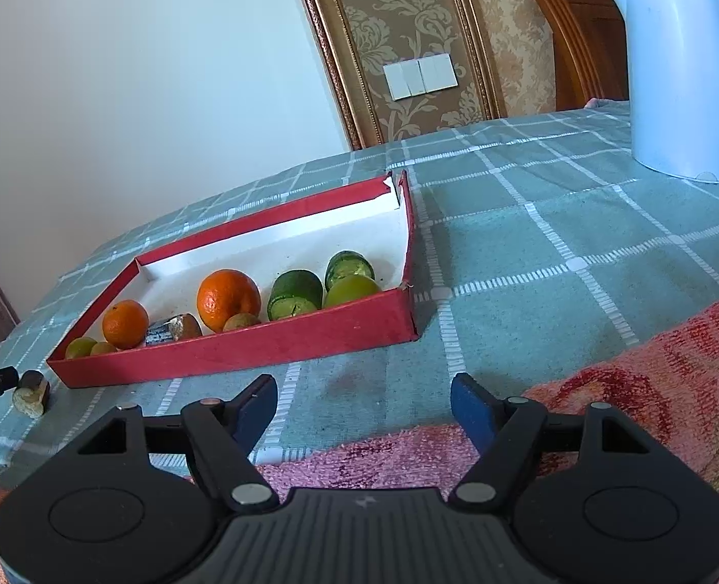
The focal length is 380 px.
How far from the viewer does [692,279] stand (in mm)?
157

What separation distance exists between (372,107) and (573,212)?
64.6 centimetres

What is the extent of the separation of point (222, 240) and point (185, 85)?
2.098 ft

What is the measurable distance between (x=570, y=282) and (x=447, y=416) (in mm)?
110

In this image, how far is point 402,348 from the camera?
0.632 ft

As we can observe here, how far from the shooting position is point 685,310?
0.14m

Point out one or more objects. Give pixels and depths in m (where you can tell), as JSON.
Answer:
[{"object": "white kettle", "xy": [685, 63]}, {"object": "red box", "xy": [287, 344], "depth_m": 0.194}, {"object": "pink towel", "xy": [649, 400], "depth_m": 0.104}]

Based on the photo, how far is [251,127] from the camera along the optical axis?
824 mm

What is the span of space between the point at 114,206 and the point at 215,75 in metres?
0.42

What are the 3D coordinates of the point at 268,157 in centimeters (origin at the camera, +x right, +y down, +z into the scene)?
(-22.1, -32.5, 86.5)

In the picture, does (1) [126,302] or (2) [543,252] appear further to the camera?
(1) [126,302]

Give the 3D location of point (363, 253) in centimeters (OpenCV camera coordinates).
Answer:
(0.3, -2.9, 28.6)

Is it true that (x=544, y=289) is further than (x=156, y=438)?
Yes

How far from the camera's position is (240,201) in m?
0.58

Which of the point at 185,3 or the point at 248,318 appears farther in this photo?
the point at 185,3

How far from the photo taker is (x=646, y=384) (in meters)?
0.11

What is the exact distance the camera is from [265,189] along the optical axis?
582 mm

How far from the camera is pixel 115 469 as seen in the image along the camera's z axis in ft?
0.18
